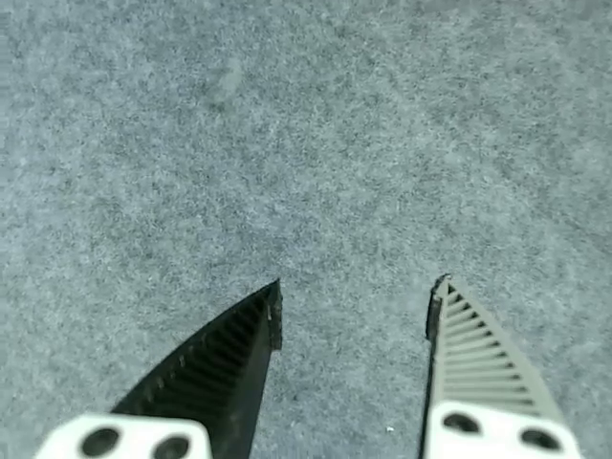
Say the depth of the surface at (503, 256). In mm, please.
Roughly 186 mm

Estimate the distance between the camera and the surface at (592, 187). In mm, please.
Roughly 182 mm

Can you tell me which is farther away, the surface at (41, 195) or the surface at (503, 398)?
The surface at (41, 195)

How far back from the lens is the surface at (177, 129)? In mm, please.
Roughly 196 mm

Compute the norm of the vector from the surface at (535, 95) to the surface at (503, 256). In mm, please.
Roughly 69 mm

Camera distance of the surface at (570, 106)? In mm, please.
Roughly 181 mm

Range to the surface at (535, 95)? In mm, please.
Roughly 182 mm

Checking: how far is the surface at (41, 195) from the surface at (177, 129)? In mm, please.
Roughly 71 mm

